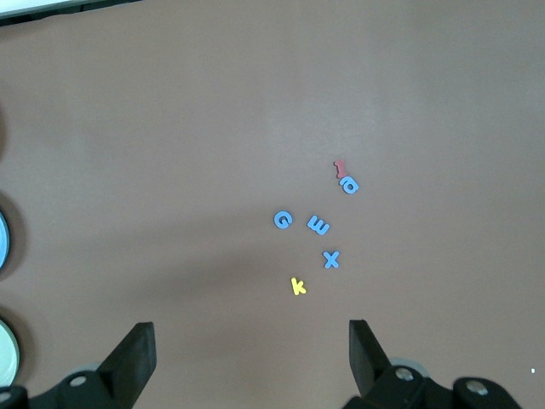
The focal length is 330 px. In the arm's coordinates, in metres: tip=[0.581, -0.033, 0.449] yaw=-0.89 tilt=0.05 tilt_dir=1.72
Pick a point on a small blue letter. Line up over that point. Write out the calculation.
Small blue letter: pixel (283, 217)
Spot straight below the gripper: (275, 215)
Gap right in the image ≈ 0.013 m
Gap up in the image ≈ -0.004 m
Image right, in the arm's axes = (cos(yaw), sin(yaw)) = (cos(-0.89), sin(-0.89)) = (0.629, -0.777)
Image up, in the arm's axes = (-sin(yaw), cos(yaw)) = (0.777, 0.629)
Move = gap right × image right + gap up × image up = 0.013 × (0.629, -0.777) + (-0.004) × (0.777, 0.629) = (0.005, -0.013) m
New position = tip + move = (0.581, -0.033) + (0.005, -0.013) = (0.586, -0.046) m
Length of the move = √(0.005² + (-0.013)²) = 0.014 m
Lined up before the move (within 0.02 m)? 0.014 < 0.02, so yes
